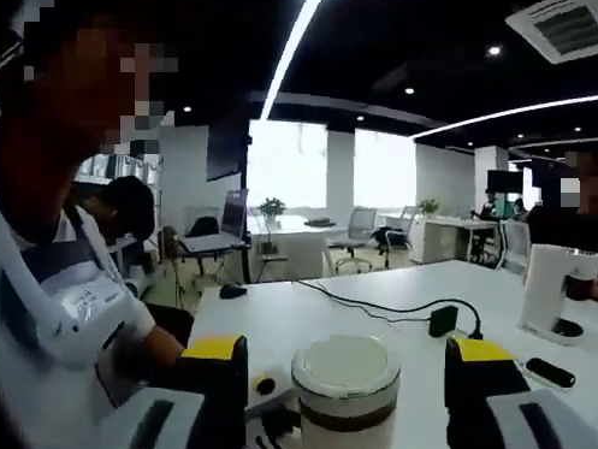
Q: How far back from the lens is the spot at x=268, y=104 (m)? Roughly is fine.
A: The spot at x=268, y=104 sits about 3.87 metres away.
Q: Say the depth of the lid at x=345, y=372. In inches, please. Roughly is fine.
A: It's about 4 inches away.
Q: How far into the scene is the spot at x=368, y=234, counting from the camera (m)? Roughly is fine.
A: I'd say 3.49 metres.
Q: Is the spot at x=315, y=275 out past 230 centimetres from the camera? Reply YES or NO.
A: YES.
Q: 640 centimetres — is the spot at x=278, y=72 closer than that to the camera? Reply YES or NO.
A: YES.
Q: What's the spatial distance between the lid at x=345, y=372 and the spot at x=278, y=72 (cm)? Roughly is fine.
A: I get 328 centimetres.
